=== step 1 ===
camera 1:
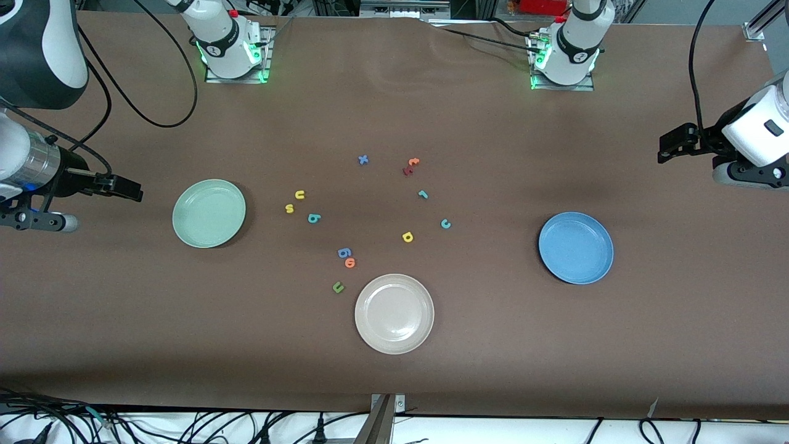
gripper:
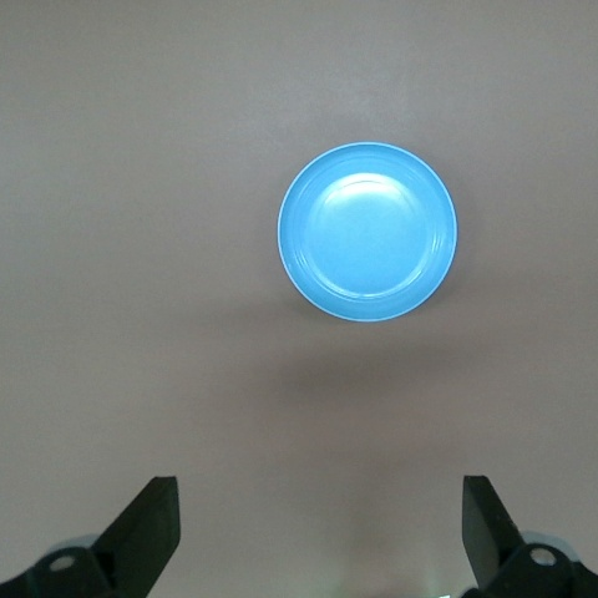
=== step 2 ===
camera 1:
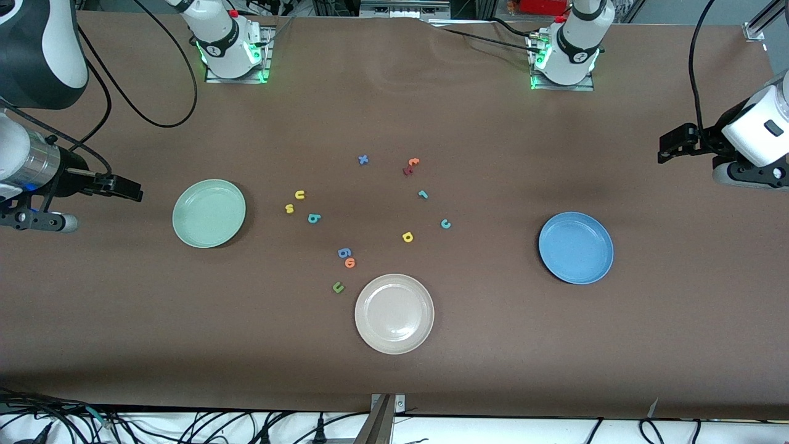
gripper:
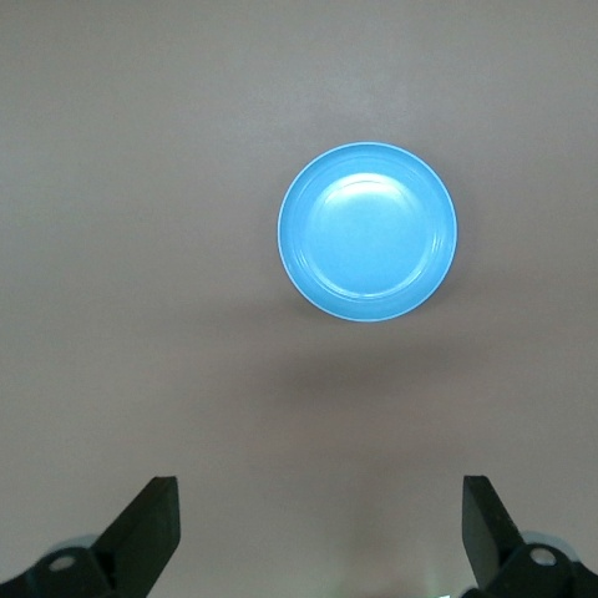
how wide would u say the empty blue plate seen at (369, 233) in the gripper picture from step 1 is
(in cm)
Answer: 20.0 centimetres, roughly.
